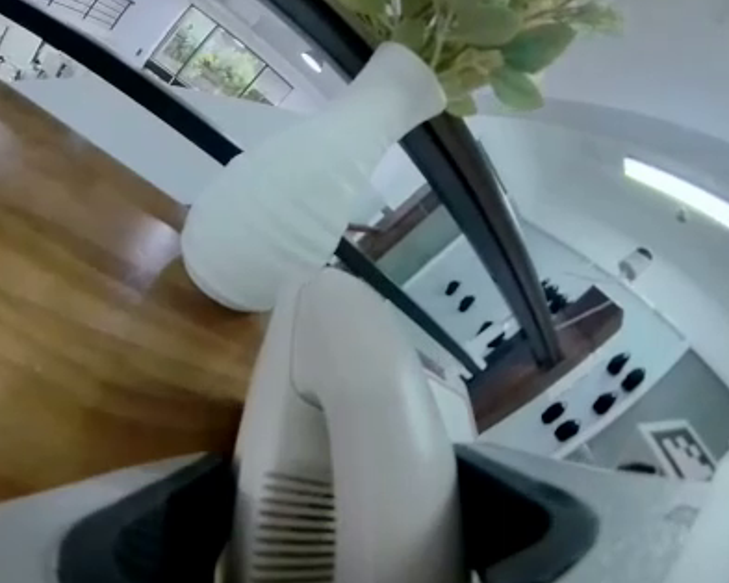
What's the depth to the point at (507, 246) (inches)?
roughly 22.1 inches
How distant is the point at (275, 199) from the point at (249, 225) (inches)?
roughly 1.0 inches
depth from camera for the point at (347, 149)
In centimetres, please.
roughly 17.5 centimetres
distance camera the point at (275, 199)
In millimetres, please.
roughly 173 millimetres
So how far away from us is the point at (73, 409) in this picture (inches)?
roughly 3.4 inches
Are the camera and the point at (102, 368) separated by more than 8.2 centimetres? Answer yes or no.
yes
